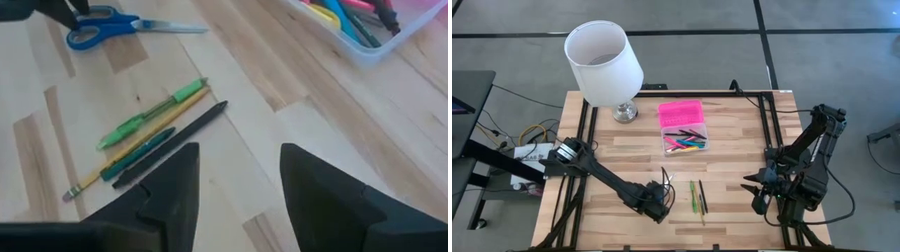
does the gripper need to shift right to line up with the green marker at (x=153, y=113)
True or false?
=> false
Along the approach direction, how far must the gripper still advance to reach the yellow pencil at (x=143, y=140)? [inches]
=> 8.6 in
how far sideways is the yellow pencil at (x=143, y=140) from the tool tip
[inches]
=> left 3.2 in
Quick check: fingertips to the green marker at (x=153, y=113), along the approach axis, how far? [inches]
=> 9.5 in
